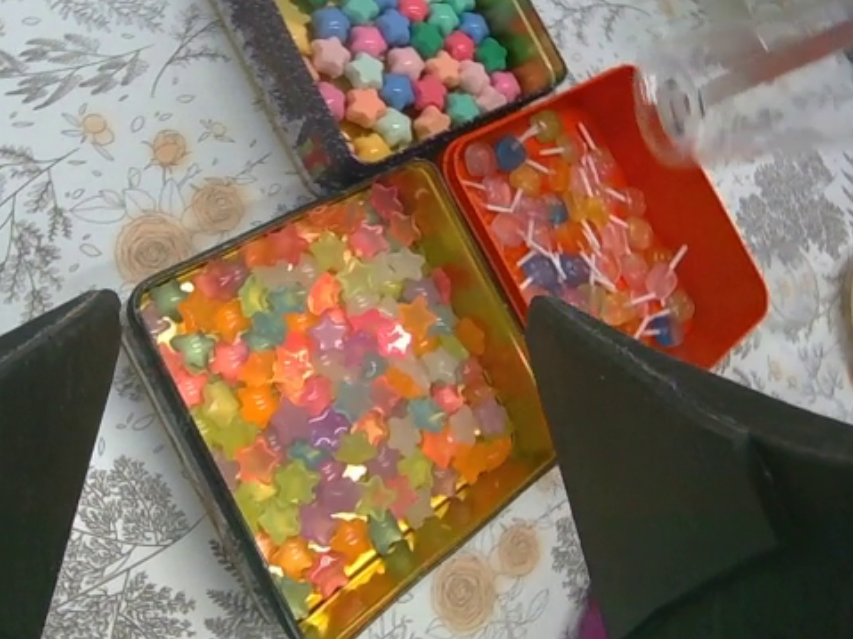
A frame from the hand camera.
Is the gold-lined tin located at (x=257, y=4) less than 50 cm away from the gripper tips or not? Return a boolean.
True
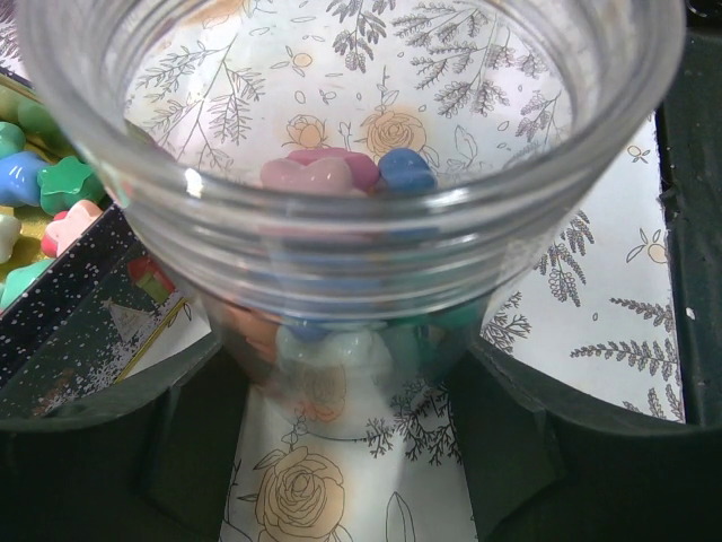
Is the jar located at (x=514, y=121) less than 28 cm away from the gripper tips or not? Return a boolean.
True
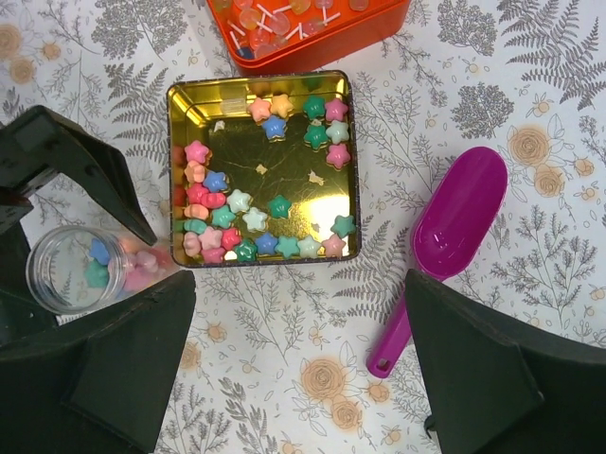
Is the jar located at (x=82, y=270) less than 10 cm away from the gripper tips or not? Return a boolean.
False
